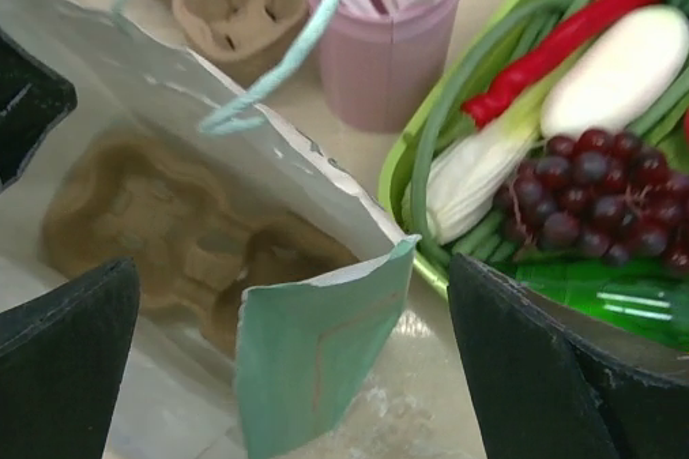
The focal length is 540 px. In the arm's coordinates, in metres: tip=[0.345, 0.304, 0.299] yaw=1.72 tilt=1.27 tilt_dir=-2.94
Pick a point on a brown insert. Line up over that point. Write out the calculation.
Brown insert: pixel (142, 199)
Where the gripper would land: (356, 365)
Error right in the image ≈ -0.129 m
Error up in the image ≈ 0.097 m
Image right, in the arm's axes = (cos(yaw), sin(yaw)) = (cos(1.72), sin(1.72)) = (-0.149, 0.989)
Image up, in the arm's axes = (-sin(yaw), cos(yaw)) = (-0.989, -0.149)
Move = error right * image right + error up * image up = -0.129 * (-0.149, 0.989) + 0.097 * (-0.989, -0.149) = (-0.077, -0.142) m
Target = tip + move = (0.345, 0.304) + (-0.077, -0.142) = (0.268, 0.162) m
Length of the move = sqrt((-0.077)^2 + (-0.142)^2) = 0.162 m
Lined up to begin with (within 0.02 m)? 0.162 >= 0.02, so no
